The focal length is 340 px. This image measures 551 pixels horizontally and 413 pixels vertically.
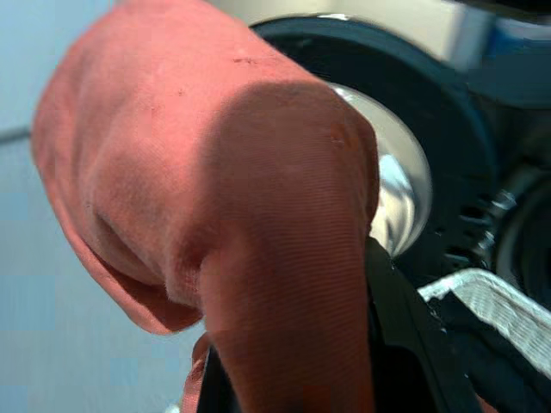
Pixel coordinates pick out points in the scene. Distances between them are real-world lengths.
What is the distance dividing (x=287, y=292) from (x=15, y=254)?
1.112m

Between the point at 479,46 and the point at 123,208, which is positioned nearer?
the point at 123,208

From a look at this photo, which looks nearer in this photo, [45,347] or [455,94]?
[455,94]

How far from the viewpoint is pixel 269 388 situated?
6.7cm

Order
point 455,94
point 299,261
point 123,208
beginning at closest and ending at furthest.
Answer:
point 299,261
point 123,208
point 455,94

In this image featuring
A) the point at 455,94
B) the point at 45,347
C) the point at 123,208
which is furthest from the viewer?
the point at 45,347

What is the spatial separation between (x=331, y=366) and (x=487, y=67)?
0.395 metres

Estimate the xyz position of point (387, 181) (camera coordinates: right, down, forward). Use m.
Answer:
(0.125, -0.033, 0.369)

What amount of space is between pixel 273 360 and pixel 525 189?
417mm

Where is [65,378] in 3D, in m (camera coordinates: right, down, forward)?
(-0.424, 0.341, 0.682)

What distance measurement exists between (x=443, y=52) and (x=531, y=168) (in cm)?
15.6

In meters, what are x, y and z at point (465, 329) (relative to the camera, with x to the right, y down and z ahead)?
(0.218, 0.135, 0.379)

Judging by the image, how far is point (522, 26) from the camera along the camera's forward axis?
313 mm

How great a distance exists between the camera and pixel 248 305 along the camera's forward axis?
6.9 centimetres

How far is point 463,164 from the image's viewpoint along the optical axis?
0.345 metres

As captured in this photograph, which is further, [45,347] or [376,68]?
[45,347]

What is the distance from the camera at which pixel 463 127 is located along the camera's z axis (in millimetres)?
323

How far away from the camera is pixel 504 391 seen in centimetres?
33.1

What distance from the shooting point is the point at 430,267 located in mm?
439

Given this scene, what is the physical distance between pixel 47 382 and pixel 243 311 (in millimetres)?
822

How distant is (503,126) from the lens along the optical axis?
361 millimetres

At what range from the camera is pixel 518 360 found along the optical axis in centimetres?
35.8

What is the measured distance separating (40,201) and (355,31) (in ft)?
3.738
